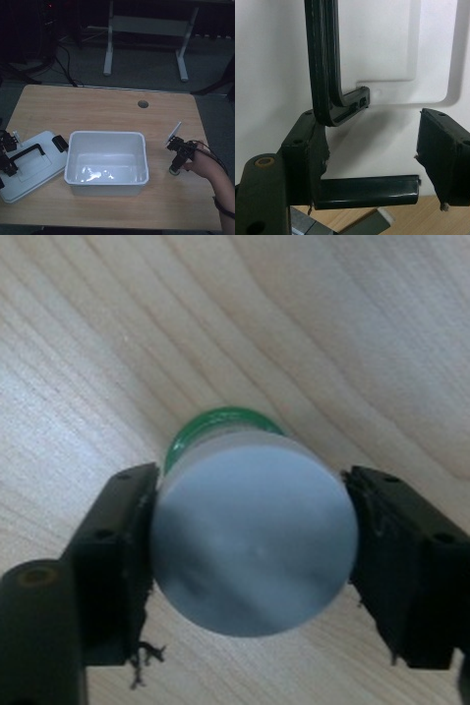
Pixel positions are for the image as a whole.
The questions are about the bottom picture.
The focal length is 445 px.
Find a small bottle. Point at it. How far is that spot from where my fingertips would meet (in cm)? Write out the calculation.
Where the fingertips would meet: pixel (242, 514), depth ~ 11.2 cm
Small bottle: pixel (249, 532), depth ~ 8.4 cm
Ahead = object depth - fingertip depth = 8.4 - 11.2 = -2.8 cm
Right of the fingertips ~ -0.1 cm
Down from the fingertips ~ 0.1 cm
Distance = sqrt(ahead**2 + right**2 + down**2) = sqrt((-2.8)**2 + (-0.1)**2 + 0.1**2) = 2.8 cm
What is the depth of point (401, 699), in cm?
16.3
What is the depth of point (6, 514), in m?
0.14
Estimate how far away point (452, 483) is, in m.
0.14
